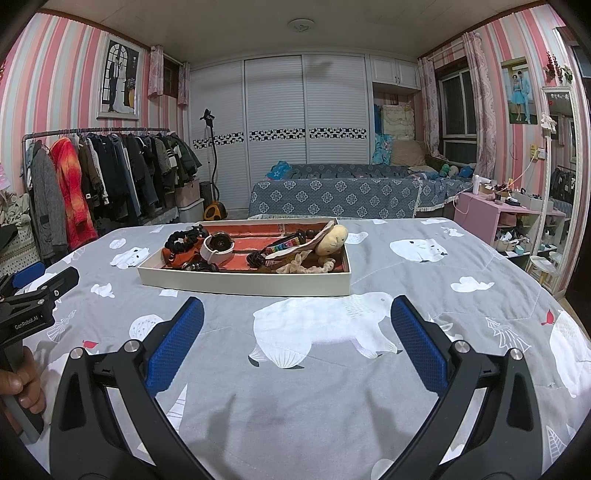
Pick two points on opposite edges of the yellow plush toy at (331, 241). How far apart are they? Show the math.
True span ~ 5.7 cm
Edges: (319, 256), (345, 227)
Apparent span = sqrt((345 - 319)**2 + (256 - 227)**2) = 39 px
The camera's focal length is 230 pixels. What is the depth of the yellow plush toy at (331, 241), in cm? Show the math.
Distance = focal length * true span / apparent span = 230 * 5.7 / 39 = 33.6 cm
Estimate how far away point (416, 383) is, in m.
0.141
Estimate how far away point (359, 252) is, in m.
0.388
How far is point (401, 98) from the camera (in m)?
3.118
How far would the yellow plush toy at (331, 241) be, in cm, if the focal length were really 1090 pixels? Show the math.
Distance = focal length * true span / apparent span = 1090 * 5.7 / 39 = 159.3 cm
